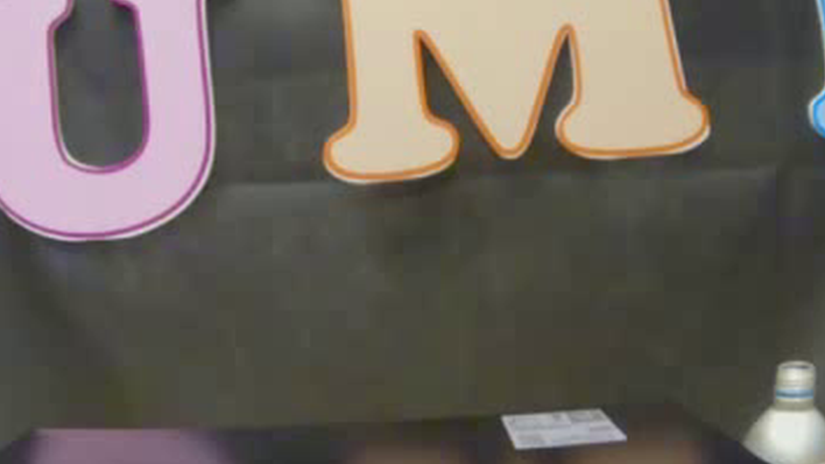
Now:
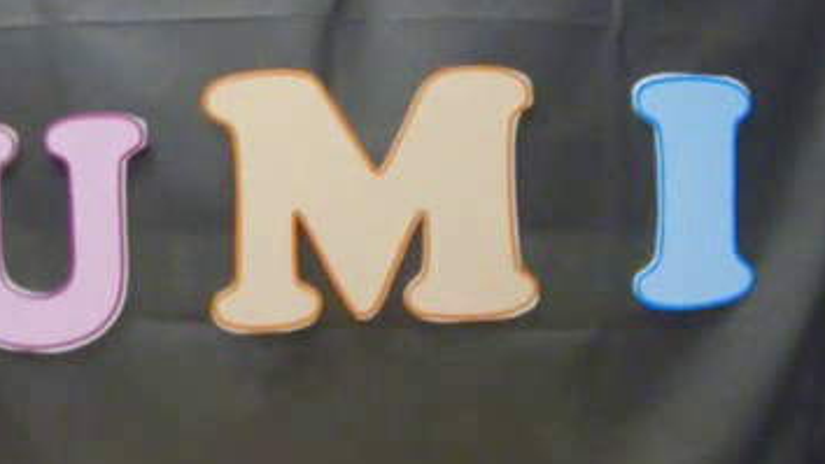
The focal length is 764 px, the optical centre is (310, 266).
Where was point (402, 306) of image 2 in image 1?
[554, 140]
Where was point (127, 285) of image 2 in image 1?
[214, 142]
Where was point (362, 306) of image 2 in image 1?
[507, 142]
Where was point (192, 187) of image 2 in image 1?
[284, 23]
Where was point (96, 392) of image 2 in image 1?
[180, 280]
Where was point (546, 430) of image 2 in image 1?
[732, 287]
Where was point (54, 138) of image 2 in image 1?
out of view
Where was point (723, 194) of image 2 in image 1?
out of view
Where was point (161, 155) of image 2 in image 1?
out of view
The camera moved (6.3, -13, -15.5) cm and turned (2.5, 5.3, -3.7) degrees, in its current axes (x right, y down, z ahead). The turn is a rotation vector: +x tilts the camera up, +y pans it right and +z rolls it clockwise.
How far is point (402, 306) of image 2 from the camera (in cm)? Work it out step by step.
Same point in image 1: (554, 140)
Lens distortion: too large to triangulate
Depth by eye ≈ 80.8 cm
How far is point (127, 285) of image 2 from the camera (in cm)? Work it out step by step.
Same point in image 1: (214, 142)
Lens distortion: too large to triangulate
Depth by eye ≈ 82.8 cm
